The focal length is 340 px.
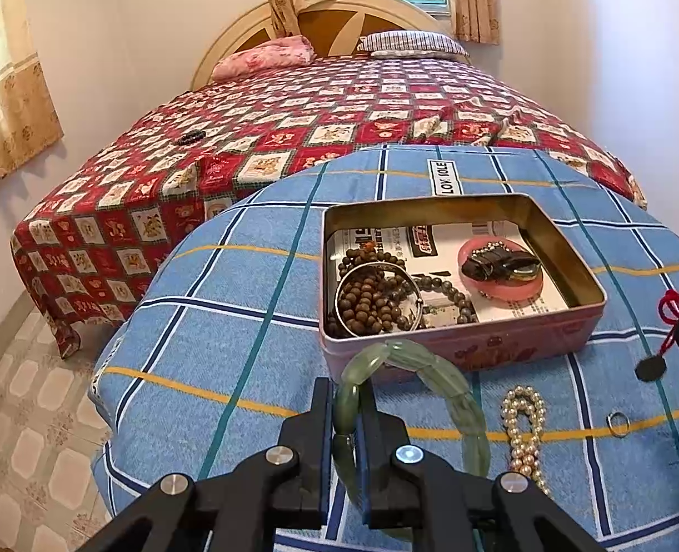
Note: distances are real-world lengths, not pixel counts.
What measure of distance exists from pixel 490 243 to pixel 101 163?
3.617ft

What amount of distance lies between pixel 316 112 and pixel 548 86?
7.206 ft

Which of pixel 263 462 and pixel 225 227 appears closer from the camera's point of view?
pixel 263 462

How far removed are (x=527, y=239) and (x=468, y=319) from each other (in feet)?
0.43

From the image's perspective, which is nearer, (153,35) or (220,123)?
(220,123)

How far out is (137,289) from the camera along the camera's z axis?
754 mm

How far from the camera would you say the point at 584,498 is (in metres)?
0.13

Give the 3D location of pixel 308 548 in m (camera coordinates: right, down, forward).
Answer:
(-0.016, 0.135, 0.130)

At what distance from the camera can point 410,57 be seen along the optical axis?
1.64m

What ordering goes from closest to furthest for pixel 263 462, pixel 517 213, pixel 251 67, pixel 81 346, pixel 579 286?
pixel 263 462 → pixel 579 286 → pixel 517 213 → pixel 81 346 → pixel 251 67

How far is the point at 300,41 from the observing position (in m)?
1.80

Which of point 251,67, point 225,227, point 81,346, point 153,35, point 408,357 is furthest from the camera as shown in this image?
point 153,35

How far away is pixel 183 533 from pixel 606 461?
229mm

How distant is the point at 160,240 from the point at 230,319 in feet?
1.59

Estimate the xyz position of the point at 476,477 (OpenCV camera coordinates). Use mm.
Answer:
(33, 48, 67)

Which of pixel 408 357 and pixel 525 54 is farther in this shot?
pixel 525 54

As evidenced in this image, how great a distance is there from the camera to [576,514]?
0.399ft

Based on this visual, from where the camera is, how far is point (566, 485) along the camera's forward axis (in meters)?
0.14

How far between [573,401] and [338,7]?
7.987ft

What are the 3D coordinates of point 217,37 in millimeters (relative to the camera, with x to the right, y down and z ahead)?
(-858, -1719, 1893)

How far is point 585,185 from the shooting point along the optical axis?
356 millimetres

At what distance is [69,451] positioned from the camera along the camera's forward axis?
2.448 feet

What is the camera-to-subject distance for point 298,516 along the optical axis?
0.06m
